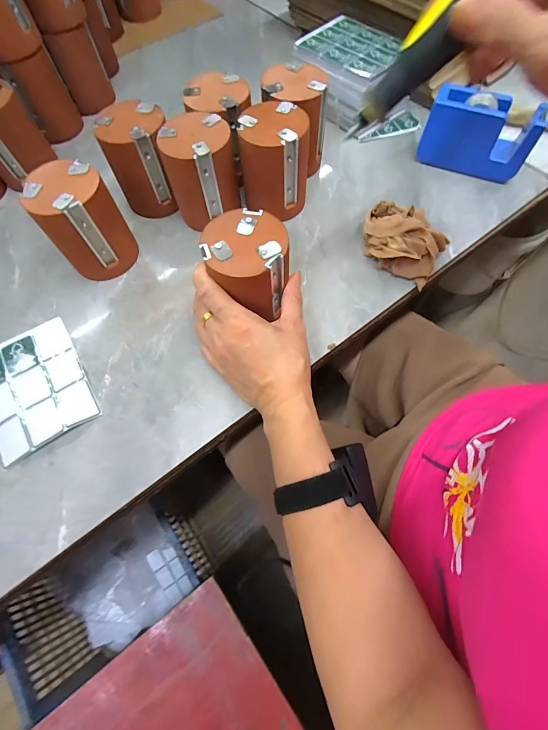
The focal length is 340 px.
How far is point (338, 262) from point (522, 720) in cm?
38.5

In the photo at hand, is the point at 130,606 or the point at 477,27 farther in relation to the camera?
the point at 130,606

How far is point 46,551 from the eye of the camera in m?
0.291

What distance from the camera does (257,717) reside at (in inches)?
17.07

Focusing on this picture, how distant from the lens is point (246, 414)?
338 mm

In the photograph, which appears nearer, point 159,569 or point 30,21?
point 30,21

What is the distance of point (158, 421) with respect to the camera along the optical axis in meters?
0.337

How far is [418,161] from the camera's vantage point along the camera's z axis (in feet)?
1.566

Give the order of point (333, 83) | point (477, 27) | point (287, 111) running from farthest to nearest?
1. point (333, 83)
2. point (287, 111)
3. point (477, 27)

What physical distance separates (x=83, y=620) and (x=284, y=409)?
2.925 ft

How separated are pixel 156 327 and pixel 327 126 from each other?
419 millimetres

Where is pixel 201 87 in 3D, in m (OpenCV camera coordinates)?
(-0.084, -0.321, 0.392)

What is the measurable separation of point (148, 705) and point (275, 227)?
0.613m

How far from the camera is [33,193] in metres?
0.328

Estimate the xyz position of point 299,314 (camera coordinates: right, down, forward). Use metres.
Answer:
(0.025, -0.049, 0.325)

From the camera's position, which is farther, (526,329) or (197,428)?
(526,329)

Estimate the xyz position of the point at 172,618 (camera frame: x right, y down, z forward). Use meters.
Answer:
(-0.146, 0.364, 0.485)

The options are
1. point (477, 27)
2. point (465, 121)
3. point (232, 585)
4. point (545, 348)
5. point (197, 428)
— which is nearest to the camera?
point (477, 27)

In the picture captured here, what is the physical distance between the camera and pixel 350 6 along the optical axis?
0.503 meters

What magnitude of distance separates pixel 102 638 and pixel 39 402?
0.770 metres

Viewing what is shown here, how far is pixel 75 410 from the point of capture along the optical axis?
13.26 inches

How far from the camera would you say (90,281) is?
15.95 inches

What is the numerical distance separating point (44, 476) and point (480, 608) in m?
0.356
